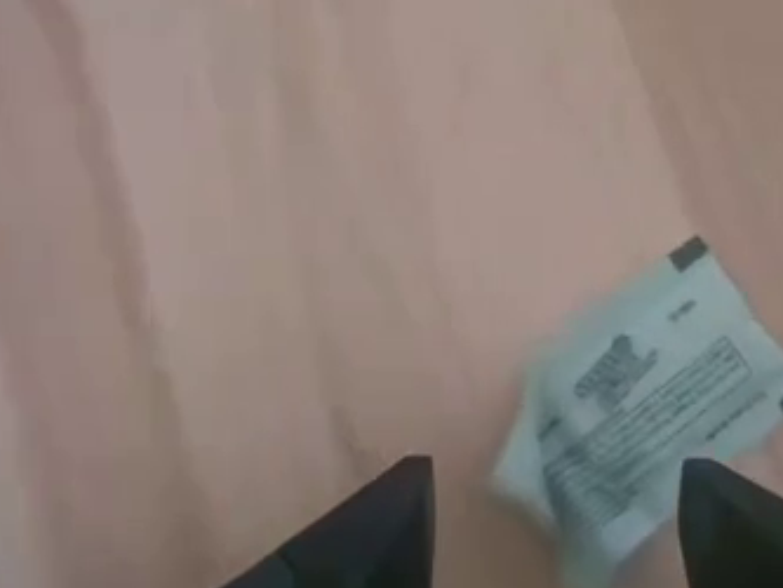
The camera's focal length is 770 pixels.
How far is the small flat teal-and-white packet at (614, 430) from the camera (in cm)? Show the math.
Real size ~ 5.2 cm
Opposite edges: (526, 514), (747, 306)
Size in the image = sqrt((747 - 526)**2 + (514 - 306)**2) = 303 px
Depth = focal length * real size / size in the image = 770 * 5.2 / 303 = 13.2 cm
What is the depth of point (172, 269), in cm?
12.7
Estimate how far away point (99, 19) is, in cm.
13.3
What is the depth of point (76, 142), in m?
0.129
